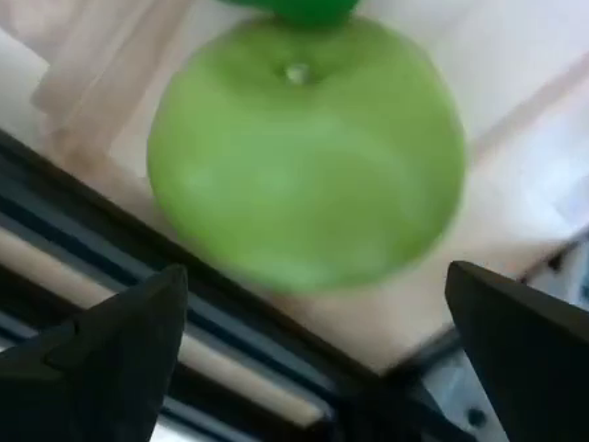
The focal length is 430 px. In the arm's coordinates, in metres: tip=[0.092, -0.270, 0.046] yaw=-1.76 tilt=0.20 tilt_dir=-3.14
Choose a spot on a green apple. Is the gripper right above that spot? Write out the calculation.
Green apple: at (306, 138)
Where the gripper would land: (316, 283)
Offset right in the picture ≈ -0.004 m
Offset up in the picture ≈ 0.039 m
Picture right, in the arm's axes = (cos(yaw), sin(yaw)) = (cos(-1.76), sin(-1.76)) = (-0.188, -0.982)
Picture up, in the arm's axes = (-sin(yaw), cos(yaw)) = (0.982, -0.188)
Move = offset right × picture right + offset up × picture up = -0.004 × (-0.188, -0.982) + 0.039 × (0.982, -0.188) = (0.039, -0.003) m
New position = tip + move = (0.092, -0.270) + (0.039, -0.003) = (0.131, -0.273) m
Distance to move = √(0.039² + (-0.003)²) = 0.039 m
Lined up (within 0.02 m)? 0.039 ≥ 0.02, so no
